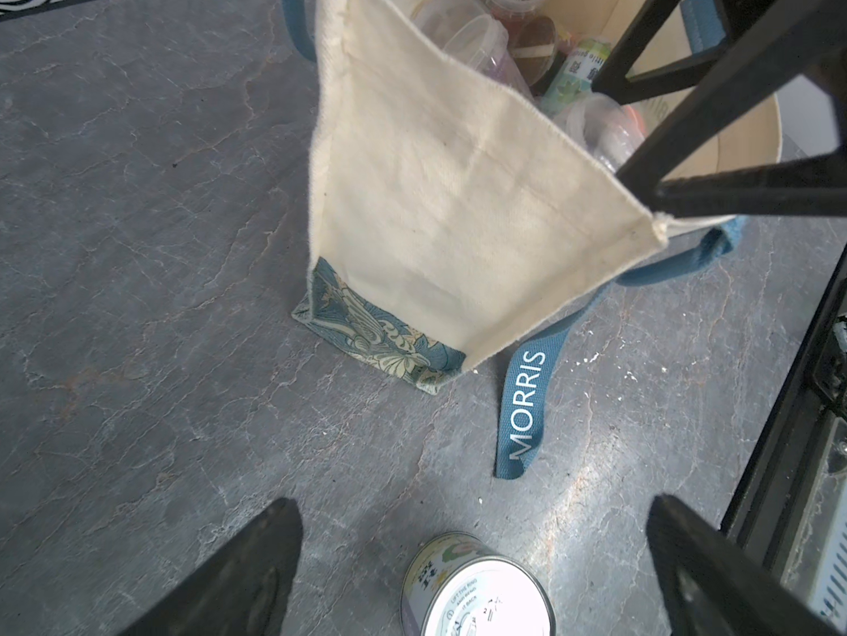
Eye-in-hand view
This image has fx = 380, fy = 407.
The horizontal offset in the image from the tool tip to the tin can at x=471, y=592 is 0.1 centimeters left.
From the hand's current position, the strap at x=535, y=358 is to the right.
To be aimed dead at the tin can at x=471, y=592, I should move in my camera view down.
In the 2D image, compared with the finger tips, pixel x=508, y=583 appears lower.
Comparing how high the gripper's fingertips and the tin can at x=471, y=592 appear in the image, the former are higher.
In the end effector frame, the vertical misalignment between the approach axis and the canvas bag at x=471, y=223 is 4.5 centimeters up.
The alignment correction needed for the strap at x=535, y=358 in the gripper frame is 5.1 centimeters right and 9.2 centimeters down.
